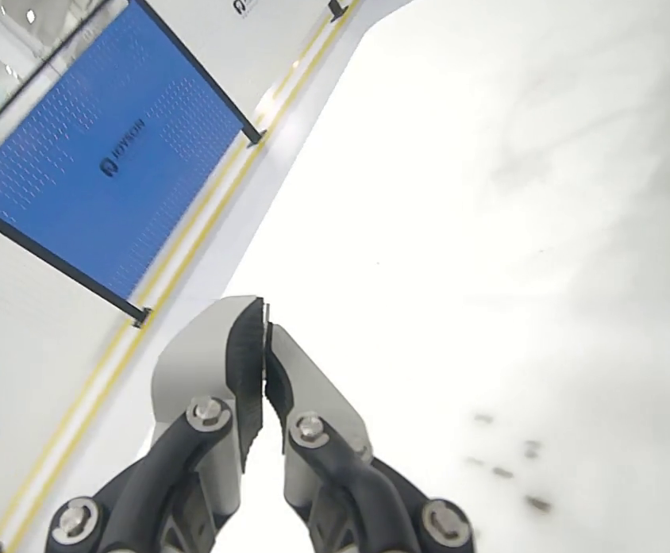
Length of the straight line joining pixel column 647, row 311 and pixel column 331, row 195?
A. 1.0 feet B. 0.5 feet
A. 1.0 feet

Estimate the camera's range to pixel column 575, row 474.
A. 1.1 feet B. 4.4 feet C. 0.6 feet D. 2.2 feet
C. 0.6 feet

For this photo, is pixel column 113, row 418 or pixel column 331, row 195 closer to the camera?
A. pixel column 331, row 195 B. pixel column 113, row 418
A. pixel column 331, row 195

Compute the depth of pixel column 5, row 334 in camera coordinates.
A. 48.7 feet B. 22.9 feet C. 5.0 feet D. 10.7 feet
C. 5.0 feet

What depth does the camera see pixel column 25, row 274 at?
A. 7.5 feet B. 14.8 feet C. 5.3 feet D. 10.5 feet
C. 5.3 feet

